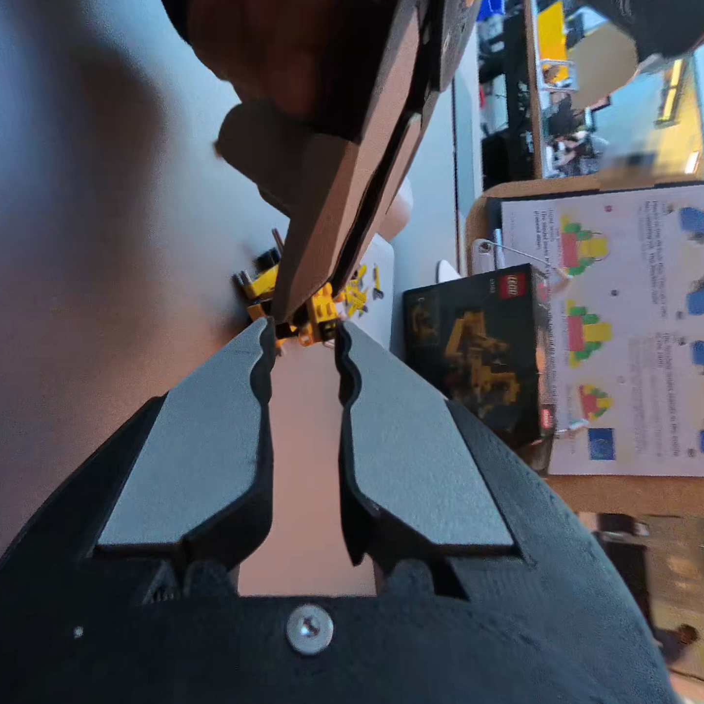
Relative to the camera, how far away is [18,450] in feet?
0.394

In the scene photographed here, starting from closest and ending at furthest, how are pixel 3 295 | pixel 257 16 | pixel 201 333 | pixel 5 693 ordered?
pixel 5 693, pixel 3 295, pixel 257 16, pixel 201 333

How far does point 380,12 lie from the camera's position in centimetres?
10.8

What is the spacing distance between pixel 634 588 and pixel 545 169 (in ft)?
10.022

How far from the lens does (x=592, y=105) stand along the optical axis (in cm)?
188.7

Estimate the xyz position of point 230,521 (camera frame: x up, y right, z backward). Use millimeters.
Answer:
(-29, -22, -65)

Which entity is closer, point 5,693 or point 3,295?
point 5,693

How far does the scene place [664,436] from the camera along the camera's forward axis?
1.366 ft

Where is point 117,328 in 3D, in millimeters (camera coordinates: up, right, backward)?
(10, -99, -154)

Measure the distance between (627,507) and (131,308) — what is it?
469 millimetres

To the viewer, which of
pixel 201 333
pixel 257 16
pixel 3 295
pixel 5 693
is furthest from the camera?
pixel 201 333

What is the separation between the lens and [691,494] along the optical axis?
41.3 cm

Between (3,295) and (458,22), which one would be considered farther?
(458,22)

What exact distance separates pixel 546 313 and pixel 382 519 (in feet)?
1.123

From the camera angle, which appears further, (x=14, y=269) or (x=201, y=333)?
(x=201, y=333)

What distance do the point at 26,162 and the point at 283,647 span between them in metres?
0.173

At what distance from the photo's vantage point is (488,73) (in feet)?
7.593

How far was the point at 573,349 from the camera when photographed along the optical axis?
427 mm

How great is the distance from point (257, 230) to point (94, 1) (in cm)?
11.9

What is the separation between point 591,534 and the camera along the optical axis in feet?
0.232

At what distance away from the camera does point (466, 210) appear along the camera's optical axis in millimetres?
668

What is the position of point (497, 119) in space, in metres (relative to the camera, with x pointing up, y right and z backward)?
(1.762, 1.063, -3.183)

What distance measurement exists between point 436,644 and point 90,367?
15.0cm
